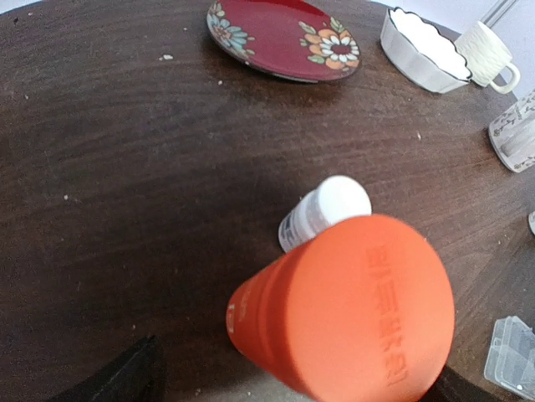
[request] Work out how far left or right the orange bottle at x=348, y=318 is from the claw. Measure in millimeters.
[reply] 15 millimeters to the right.
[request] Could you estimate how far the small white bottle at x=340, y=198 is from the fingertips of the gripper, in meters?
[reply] Roughly 0.073 meters.
